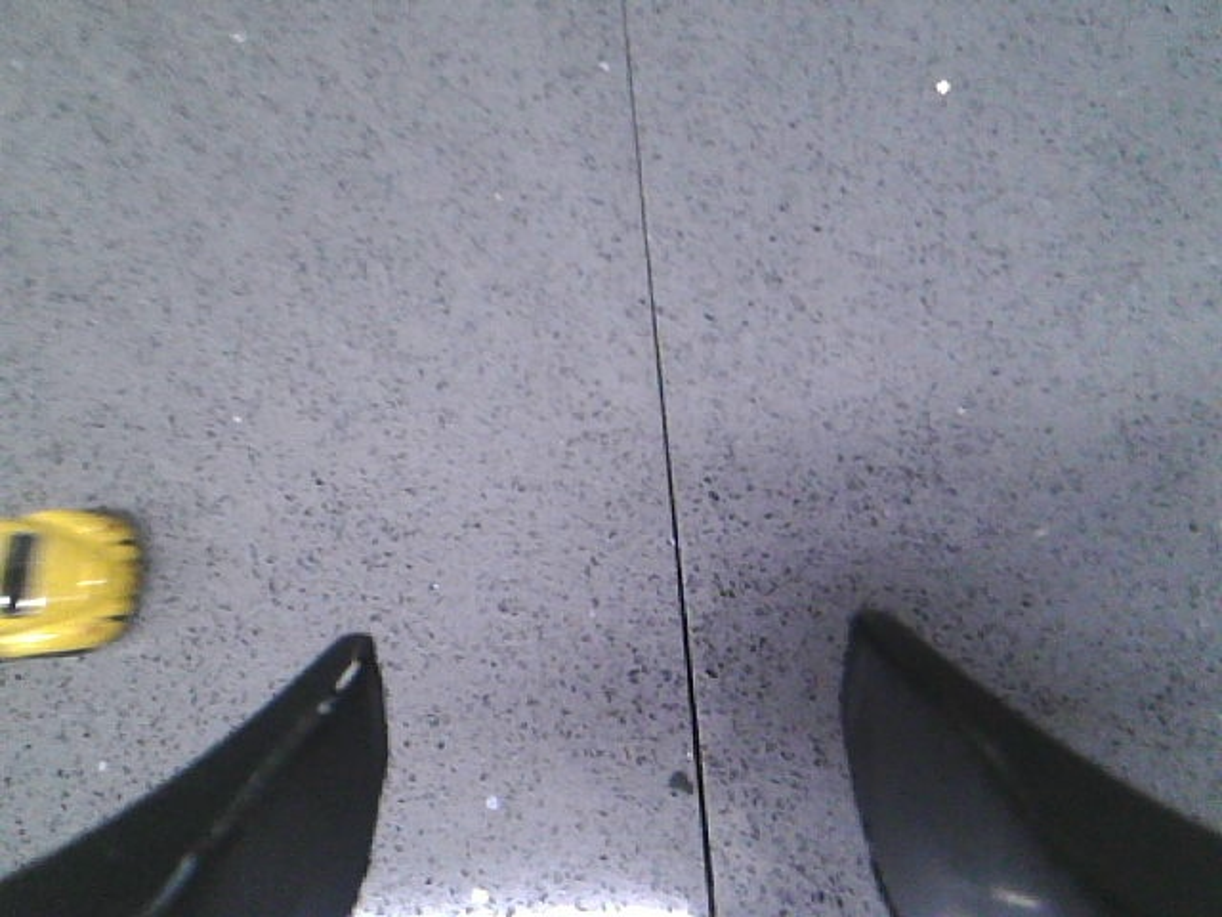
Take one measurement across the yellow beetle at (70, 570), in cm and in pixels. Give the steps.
Real size ≈ 4.6 cm
Endpoints: (70, 511), (70, 652)
Size in the image = 652 - 511 = 141 px
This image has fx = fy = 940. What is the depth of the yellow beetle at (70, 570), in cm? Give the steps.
Depth = focal length × real size / size in the image = 940 × 4.6 / 141 = 30.7 cm
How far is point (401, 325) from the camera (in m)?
0.34
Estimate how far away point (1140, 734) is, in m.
0.27
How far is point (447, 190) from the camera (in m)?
0.35
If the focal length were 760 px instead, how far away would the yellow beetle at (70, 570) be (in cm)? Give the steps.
Depth = focal length × real size / size in the image = 760 × 4.6 / 141 = 24.8 cm
